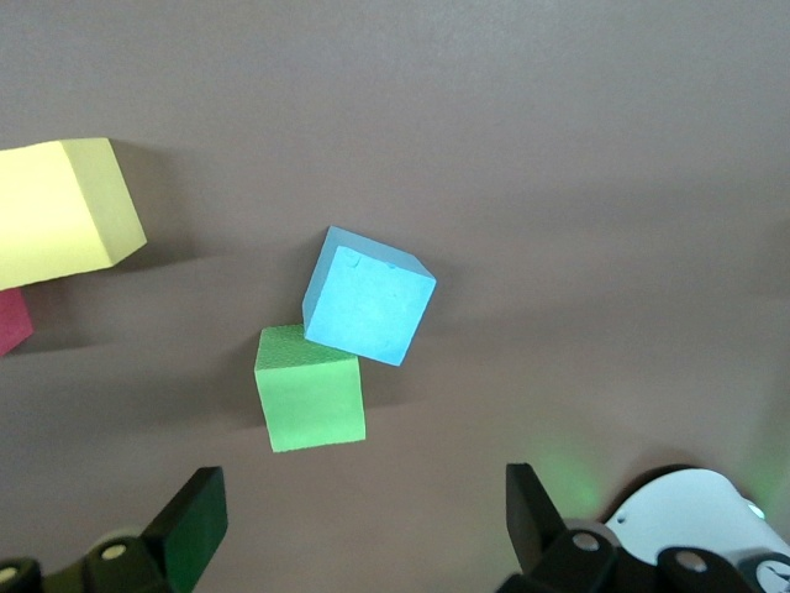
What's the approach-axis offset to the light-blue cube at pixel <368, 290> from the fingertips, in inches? Roughly 4.4in.
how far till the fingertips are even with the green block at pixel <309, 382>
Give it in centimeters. Roughly 11.6cm.
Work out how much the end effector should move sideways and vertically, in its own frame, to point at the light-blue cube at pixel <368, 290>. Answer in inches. Left 0.2in, up 2.0in.
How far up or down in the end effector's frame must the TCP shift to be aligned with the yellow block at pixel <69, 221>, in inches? Up 3.5in.
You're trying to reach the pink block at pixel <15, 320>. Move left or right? Left.
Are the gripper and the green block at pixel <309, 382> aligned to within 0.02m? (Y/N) N.
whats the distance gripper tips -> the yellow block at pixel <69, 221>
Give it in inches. Roughly 7.5in.
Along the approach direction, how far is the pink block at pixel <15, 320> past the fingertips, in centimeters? Roughly 12.6cm.
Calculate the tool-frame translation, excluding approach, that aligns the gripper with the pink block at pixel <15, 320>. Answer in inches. Left 8.5in, up 1.3in.
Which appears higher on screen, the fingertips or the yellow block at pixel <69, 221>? The yellow block at pixel <69, 221>.
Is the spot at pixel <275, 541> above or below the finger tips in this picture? Below.
